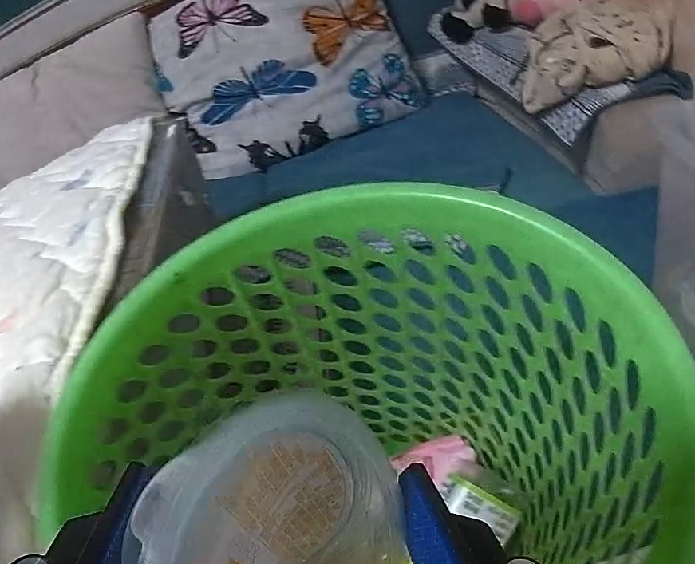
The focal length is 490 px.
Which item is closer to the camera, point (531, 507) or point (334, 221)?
point (334, 221)

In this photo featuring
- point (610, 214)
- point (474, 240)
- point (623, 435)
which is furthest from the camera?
point (610, 214)

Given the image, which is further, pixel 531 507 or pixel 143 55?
pixel 143 55

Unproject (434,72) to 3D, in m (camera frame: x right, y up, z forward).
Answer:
(0.235, 0.541, 1.176)

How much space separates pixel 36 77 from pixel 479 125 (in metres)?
1.065

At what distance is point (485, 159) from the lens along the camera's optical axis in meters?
0.892

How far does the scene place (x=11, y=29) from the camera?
1.478 m

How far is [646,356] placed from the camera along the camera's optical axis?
17.2cm

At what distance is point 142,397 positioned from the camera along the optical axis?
8.81 inches

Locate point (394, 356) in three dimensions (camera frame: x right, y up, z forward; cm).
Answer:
(3.1, -4.8, 32.2)

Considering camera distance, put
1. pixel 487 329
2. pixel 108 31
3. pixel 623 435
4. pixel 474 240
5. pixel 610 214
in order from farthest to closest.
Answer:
pixel 108 31
pixel 610 214
pixel 487 329
pixel 474 240
pixel 623 435

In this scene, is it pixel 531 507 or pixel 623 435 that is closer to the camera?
pixel 623 435

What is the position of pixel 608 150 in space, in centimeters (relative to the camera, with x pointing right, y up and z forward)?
(41.6, 21.7, 68.3)

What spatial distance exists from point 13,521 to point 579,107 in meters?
0.827

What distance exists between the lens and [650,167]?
0.692 metres

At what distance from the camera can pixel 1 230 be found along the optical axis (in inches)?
16.01

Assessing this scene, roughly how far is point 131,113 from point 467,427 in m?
1.041

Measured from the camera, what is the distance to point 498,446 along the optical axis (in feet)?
1.042

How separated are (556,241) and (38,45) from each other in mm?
2109

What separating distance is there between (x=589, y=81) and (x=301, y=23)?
638mm

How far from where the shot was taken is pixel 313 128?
3.528ft

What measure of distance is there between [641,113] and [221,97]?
0.852 m

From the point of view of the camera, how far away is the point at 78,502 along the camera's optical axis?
0.161 m
